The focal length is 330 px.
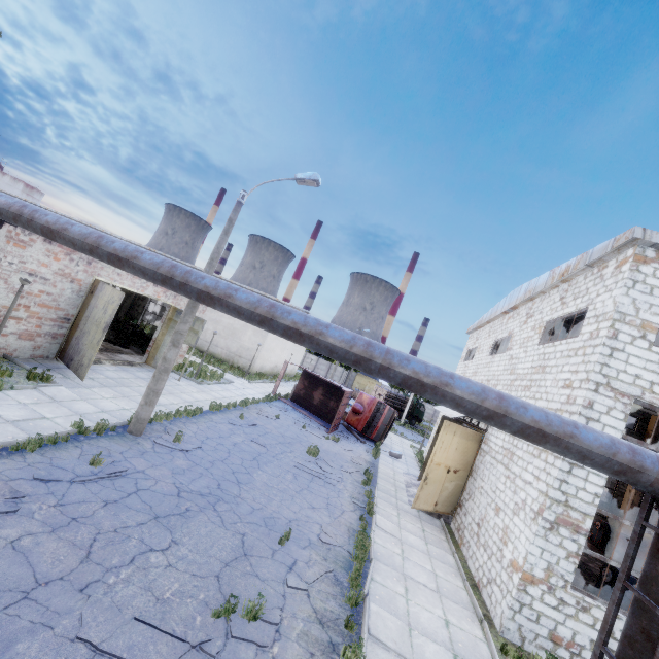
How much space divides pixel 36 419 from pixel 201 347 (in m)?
25.1

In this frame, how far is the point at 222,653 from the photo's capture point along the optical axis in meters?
5.04

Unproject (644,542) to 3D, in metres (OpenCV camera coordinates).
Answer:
(19.32, 13.06, 20.23)

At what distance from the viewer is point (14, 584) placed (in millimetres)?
4812

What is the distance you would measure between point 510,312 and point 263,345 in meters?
22.3

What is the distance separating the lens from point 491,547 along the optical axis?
10.4 m

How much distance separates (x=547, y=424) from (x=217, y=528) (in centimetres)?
744

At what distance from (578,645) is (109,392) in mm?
16764

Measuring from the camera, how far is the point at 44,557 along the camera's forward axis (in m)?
5.40

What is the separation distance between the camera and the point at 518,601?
838 cm

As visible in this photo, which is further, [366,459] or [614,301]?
[366,459]

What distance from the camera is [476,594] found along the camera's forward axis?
9820 millimetres

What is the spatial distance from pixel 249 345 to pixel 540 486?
2776cm

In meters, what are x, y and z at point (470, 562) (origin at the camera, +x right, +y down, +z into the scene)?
(4.89, 8.11, 11.45)

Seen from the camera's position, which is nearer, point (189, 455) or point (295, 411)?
point (189, 455)

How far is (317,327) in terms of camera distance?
572 centimetres

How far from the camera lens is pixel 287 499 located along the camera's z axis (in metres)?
10.8

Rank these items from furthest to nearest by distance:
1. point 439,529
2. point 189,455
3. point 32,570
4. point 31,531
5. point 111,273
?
point 111,273
point 439,529
point 189,455
point 31,531
point 32,570

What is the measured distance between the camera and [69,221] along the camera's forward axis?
705 centimetres

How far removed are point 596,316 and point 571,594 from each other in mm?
7401

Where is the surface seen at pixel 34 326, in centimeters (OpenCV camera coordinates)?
(-1182, -10, 1320)

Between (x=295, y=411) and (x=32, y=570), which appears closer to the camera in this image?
(x=32, y=570)

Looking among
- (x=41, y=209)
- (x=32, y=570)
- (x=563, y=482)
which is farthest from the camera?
(x=563, y=482)
